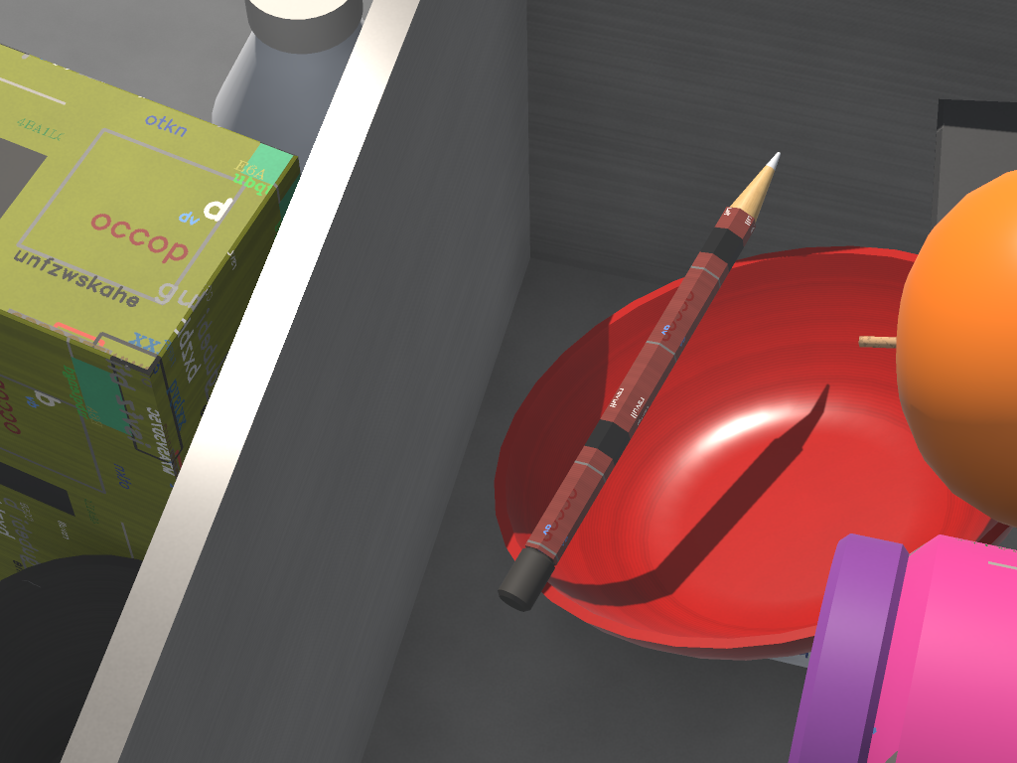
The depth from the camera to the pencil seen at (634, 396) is 583 millimetres.
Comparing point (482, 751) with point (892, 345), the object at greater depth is point (482, 751).
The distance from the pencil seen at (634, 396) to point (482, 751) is 144 millimetres.
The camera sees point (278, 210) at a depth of 581 millimetres.
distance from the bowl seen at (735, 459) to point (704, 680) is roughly 87 millimetres
